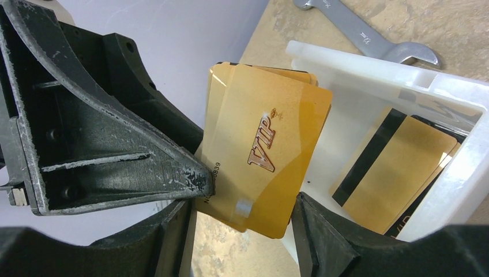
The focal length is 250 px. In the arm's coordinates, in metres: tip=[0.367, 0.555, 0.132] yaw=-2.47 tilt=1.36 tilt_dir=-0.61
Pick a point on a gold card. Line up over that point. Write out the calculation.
Gold card: at (275, 107)
Where the gripper would land: (245, 186)
Offset right in the picture: about 0.037 m
Offset up in the picture: about 0.035 m
Picture right, in the arm's axes = (cos(yaw), sin(yaw)) = (cos(-2.47), sin(-2.47)) = (-0.783, -0.622)
Picture up, in the arm's axes = (-sin(yaw), cos(yaw)) = (0.622, -0.783)
Move = offset right * picture right + offset up * picture up = 0.037 * (-0.783, -0.622) + 0.035 * (0.622, -0.783) = (-0.007, -0.050) m
New position = tip + move = (0.367, 0.555) + (-0.007, -0.050) = (0.360, 0.505) m
Distance to move = sqrt((-0.007)^2 + (-0.050)^2) = 0.050 m
Lined up already (within 0.02 m)? 0.050 >= 0.02, so no
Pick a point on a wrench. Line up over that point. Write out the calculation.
Wrench: at (406, 52)
Where the gripper would land: (245, 186)
Offset right in the picture: about 0.073 m
Offset up in the picture: about 0.104 m
Picture right, in the arm's axes = (cos(yaw), sin(yaw)) = (cos(-2.47), sin(-2.47)) = (-0.783, -0.622)
Picture up, in the arm's axes = (-sin(yaw), cos(yaw)) = (0.622, -0.783)
Move = offset right * picture right + offset up * picture up = 0.073 * (-0.783, -0.622) + 0.104 * (0.622, -0.783) = (0.008, -0.127) m
New position = tip + move = (0.367, 0.555) + (0.008, -0.127) = (0.375, 0.428) m
Distance to move = sqrt(0.008^2 + (-0.127)^2) = 0.127 m
Lined up already (within 0.02 m)? 0.127 >= 0.02, so no
